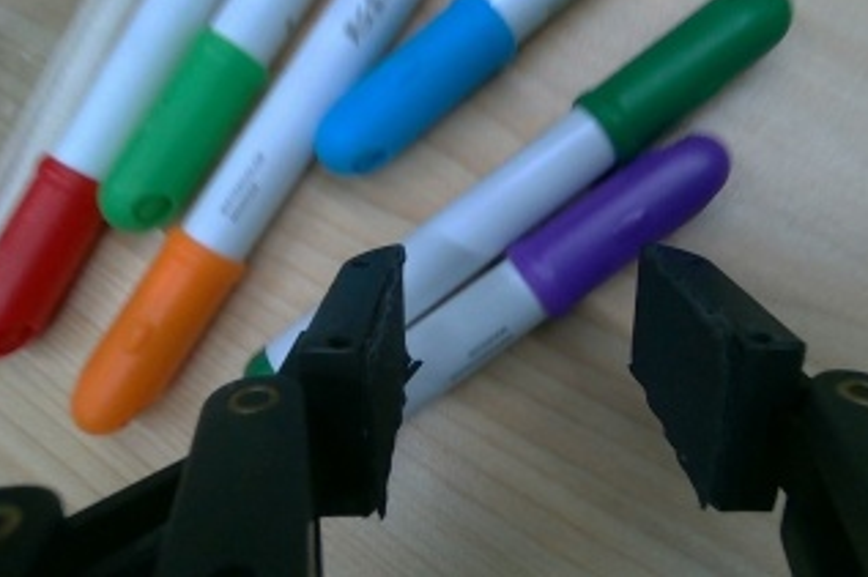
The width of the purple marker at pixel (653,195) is 1.6 centimeters.
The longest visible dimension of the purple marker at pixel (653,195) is 7.3 centimeters.
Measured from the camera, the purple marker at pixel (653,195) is 11.6 centimeters away.
